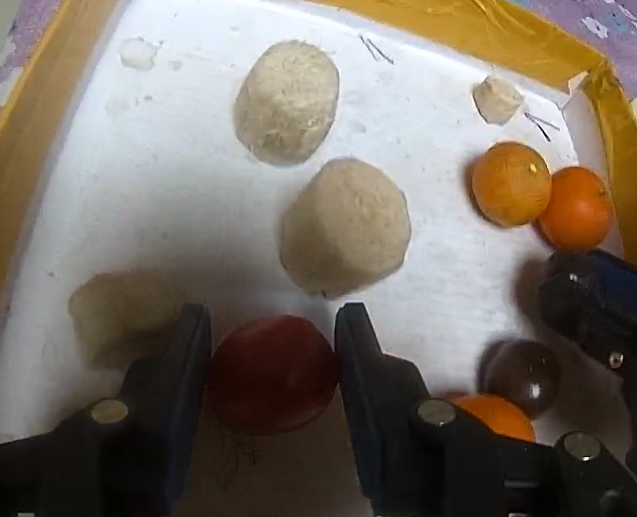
Query: Along the viewing direction, how far away is the point at (x=367, y=222)? Measure in millimetres. Leave out the unit.
Result: 130
Query: Going by depth from the camera, is the point at (x=213, y=481) the nearer one relative to the point at (x=510, y=329)?
Result: yes
Query: Which is closer to the camera if you compare the point at (x=534, y=464) and the point at (x=250, y=113)?
Result: point at (x=534, y=464)
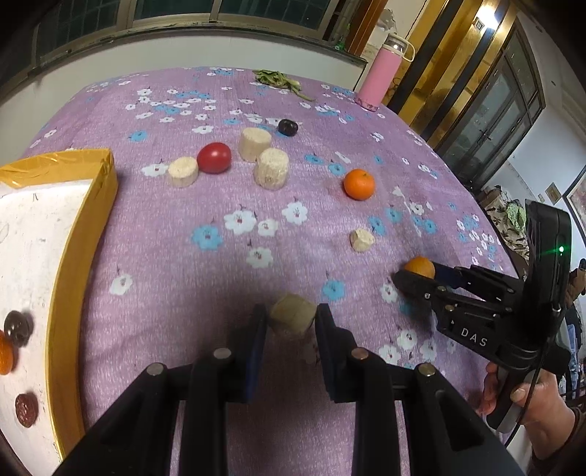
Query: Along the viewing direction, how far away is the point at (x=464, y=276)? Measure in millimetres. Leave out the unit.
Result: 170
Query: Going by depth from the camera, is the point at (x=284, y=209) the nearer one relative to the point at (x=397, y=94)?
Result: yes
Query: Which is closer to the camera if you compare the point at (x=153, y=320) and the point at (x=124, y=182)?
Result: point at (x=153, y=320)
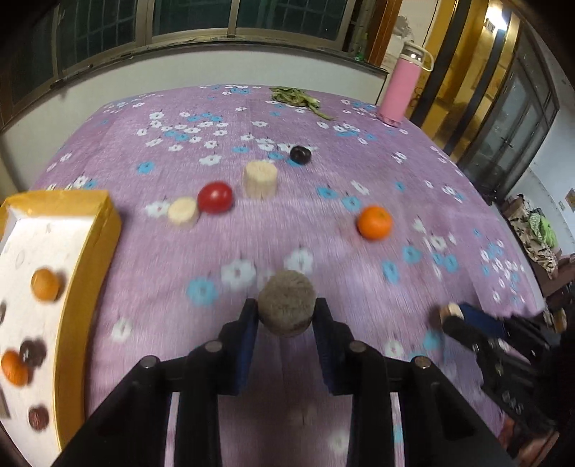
Query: Along the viewing direction, how far away is the point at (x=253, y=177)? Measure in millimetres. Leave out the unit.
Result: 190
Query: Going by depth from the camera, is the point at (x=210, y=332) the nearer one relative to the point at (x=450, y=196)?
Result: yes
Query: Which is closer to the camera if you compare the point at (x=318, y=198) and the point at (x=304, y=344)?
Result: point at (x=304, y=344)
